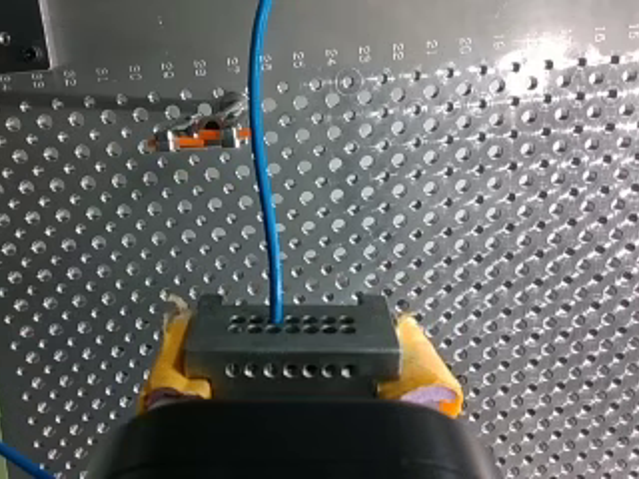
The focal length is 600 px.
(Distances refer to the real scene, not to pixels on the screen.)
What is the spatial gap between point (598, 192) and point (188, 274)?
0.27 metres

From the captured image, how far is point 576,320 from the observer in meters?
0.43

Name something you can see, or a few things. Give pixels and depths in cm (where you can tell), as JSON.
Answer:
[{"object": "clip", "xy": [200, 138], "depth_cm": 22.2}, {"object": "cable", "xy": [260, 158]}, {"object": "grey connector", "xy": [292, 346]}]

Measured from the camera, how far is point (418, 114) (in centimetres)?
38.1

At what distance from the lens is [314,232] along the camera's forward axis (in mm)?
398

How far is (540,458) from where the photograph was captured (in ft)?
1.49

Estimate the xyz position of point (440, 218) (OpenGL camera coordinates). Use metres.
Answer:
(0.079, 0.014, -0.400)

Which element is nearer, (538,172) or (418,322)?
(538,172)

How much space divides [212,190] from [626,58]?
264mm

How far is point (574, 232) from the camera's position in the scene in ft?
1.34

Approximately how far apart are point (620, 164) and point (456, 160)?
0.340 feet

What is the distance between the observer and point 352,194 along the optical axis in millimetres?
392

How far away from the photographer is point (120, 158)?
0.38m

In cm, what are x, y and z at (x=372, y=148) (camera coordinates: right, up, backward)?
(3.3, 5.7, -38.5)

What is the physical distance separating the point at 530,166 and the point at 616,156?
0.05 meters

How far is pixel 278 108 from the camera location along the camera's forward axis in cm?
37.5

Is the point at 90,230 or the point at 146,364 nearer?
the point at 90,230

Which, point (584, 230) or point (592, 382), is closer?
point (584, 230)
